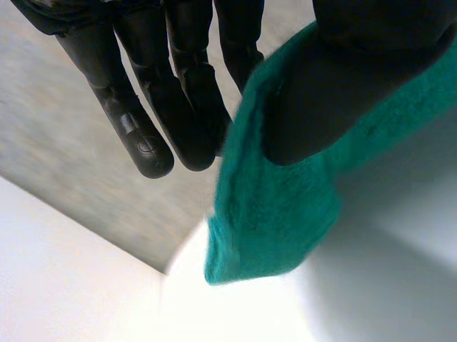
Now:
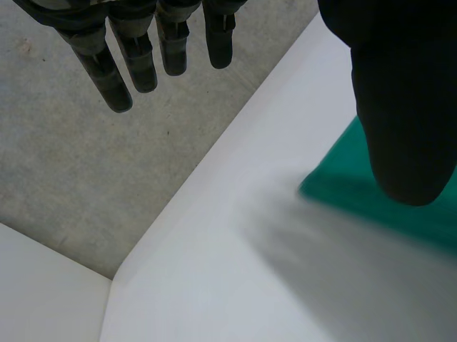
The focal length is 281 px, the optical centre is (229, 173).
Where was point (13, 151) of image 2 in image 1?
[74, 143]
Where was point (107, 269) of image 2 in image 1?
[158, 263]
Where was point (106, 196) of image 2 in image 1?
[159, 189]
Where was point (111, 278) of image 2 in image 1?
[162, 272]
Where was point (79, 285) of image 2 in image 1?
[135, 278]
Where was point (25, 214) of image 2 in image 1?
[83, 205]
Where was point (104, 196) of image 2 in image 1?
[158, 189]
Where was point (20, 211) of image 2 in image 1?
[78, 203]
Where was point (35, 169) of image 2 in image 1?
[93, 161]
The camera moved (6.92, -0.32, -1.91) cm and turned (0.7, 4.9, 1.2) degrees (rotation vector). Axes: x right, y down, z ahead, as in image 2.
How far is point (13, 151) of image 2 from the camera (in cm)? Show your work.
Same point in image 1: (74, 143)
Lens distortion: small
With the camera's turn undone = (74, 143) rotated by (-0.7, -4.9, -1.2) degrees = (41, 149)
Shift in x = 41 - 13 = 28 px
Pixels from centre = 41 - 229 = -188 px
Depth = (focal length × move right - pixels from centre × move ahead) / shift = (281 × 6.92 - (-188) × (-1.91)) / 28 = (1944.52 - 359.08) / 28 = 1585.44 / 28 = 56.6 cm
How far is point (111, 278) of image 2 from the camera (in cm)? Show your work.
Same point in image 1: (162, 272)
Lens distortion: small
With the camera's turn undone = (162, 272) rotated by (-0.7, -4.9, -1.2) degrees = (138, 280)
Shift in x = 138 - 111 = 27 px
Pixels from centre = 138 - 229 = -91 px
Depth = (focal length × move right - pixels from centre × move ahead) / shift = (281 × 6.92 - (-91) × (-1.91)) / 27 = (1944.52 - 173.81) / 27 = 1770.71 / 27 = 65.6 cm
